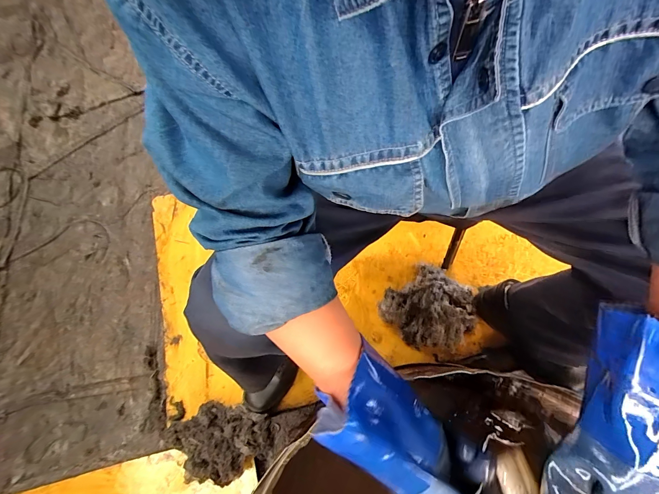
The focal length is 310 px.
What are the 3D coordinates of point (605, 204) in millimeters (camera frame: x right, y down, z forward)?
(317, -49, 352)

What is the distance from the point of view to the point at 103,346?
728 mm

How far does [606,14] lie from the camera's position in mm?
176

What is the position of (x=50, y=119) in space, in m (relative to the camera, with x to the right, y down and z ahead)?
(-0.622, -0.284, 0.683)

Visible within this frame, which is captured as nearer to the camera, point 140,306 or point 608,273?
point 608,273

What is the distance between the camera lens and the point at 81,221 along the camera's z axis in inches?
28.60

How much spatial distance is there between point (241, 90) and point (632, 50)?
0.24 metres

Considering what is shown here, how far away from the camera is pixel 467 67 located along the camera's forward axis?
0.18 m

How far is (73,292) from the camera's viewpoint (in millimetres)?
735

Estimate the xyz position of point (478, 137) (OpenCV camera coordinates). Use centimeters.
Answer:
(10.6, -7.8, 21.9)

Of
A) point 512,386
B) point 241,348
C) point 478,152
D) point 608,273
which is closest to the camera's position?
point 478,152

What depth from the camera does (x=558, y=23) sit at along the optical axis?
164mm

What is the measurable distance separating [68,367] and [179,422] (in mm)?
313

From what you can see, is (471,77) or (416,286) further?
(416,286)

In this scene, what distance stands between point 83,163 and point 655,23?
937 mm

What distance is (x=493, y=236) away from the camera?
784 mm

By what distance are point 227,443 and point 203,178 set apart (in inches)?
24.51

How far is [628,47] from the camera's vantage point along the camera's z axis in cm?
18.7

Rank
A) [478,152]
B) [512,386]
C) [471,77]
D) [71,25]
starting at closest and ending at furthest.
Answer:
1. [471,77]
2. [478,152]
3. [512,386]
4. [71,25]

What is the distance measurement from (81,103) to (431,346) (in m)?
1.02

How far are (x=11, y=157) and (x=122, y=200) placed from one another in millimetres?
205

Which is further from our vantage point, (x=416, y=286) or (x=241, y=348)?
(x=416, y=286)

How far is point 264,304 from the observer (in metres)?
0.26
